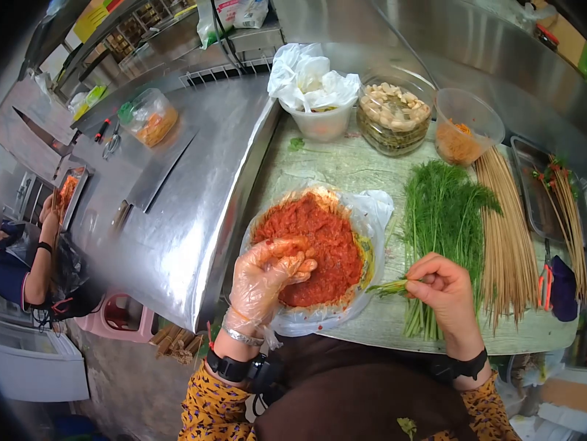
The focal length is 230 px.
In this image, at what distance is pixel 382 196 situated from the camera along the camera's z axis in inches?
16.07

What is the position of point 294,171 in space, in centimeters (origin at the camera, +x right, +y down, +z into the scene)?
(0.1, -10.8, 49.4)

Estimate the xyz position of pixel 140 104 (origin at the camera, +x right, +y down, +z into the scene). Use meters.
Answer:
(-0.446, -0.338, 0.477)

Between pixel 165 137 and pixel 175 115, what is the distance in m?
0.06

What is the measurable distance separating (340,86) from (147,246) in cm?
49.3

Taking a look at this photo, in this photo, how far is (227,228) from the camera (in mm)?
369

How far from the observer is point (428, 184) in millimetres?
383

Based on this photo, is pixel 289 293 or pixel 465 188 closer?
pixel 289 293

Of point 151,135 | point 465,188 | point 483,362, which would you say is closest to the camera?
point 483,362

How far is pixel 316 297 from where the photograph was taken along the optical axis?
326mm

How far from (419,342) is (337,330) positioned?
0.15 meters

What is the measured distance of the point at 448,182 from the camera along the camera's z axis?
1.206 feet

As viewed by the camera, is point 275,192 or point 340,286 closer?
point 340,286

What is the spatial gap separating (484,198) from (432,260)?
290 millimetres

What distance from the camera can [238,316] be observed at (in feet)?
0.79

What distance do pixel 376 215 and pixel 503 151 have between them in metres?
0.46

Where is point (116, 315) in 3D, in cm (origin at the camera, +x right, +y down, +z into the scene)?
(-114.2, 57.5, 101.3)

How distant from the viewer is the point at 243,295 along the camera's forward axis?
24.6 cm

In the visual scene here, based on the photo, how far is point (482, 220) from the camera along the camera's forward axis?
35.7cm

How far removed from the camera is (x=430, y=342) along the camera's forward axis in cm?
30.8

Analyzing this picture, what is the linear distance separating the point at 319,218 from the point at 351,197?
0.252 ft

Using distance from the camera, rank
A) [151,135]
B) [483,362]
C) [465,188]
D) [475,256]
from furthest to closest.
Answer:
1. [151,135]
2. [465,188]
3. [475,256]
4. [483,362]

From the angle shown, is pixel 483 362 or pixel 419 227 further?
pixel 419 227
